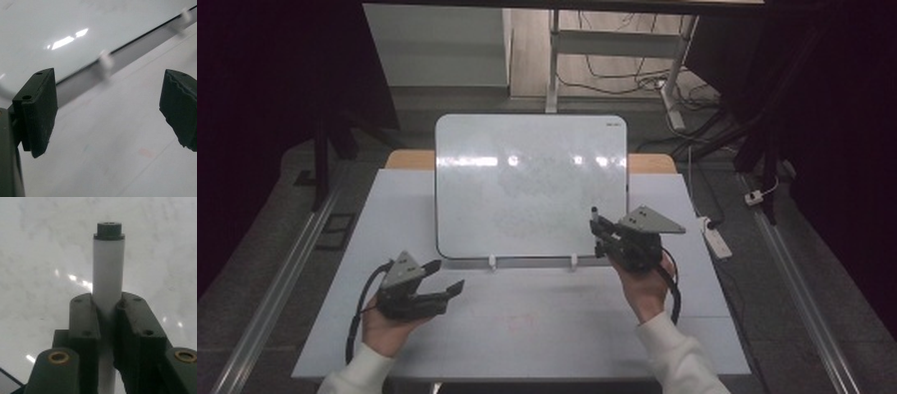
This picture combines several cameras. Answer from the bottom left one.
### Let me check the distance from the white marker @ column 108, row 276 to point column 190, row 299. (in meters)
0.132 m

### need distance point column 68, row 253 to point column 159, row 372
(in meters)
0.188 m

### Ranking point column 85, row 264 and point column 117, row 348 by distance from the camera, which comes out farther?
point column 85, row 264

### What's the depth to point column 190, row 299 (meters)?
0.204 m

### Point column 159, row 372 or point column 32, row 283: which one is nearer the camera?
point column 159, row 372

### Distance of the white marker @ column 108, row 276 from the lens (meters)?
0.091 m

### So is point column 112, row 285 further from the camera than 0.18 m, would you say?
no

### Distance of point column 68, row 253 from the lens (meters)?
0.246 m

